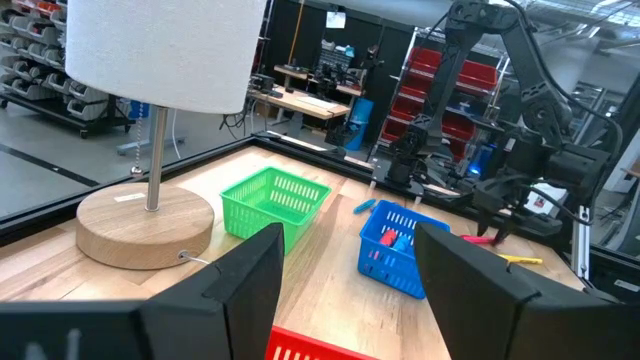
gripper-frame in-plane fingertip move to the white lamp shade ... 142 millimeters left, 66 millimeters up
the white lamp shade forward offset from the fingertips along the gripper's pointing direction ... 185 millimeters
